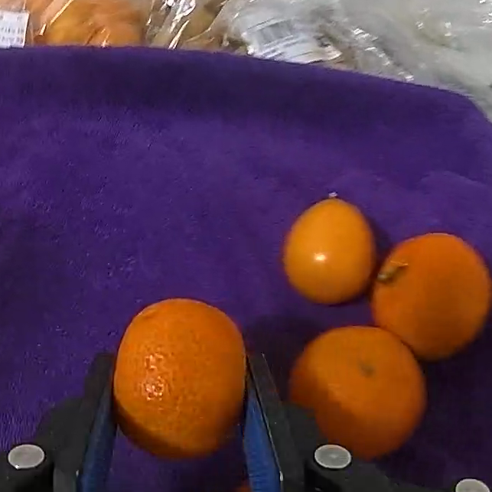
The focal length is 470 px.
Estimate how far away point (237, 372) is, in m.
0.104
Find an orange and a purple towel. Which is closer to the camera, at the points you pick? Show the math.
Orange: pixel (179, 368), depth ≈ 10.0 cm
Purple towel: pixel (107, 181), depth ≈ 20.6 cm
Comparison: 10.0 < 20.6
Closer to the camera: orange
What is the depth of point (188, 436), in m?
0.098
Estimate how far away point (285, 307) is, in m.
0.163
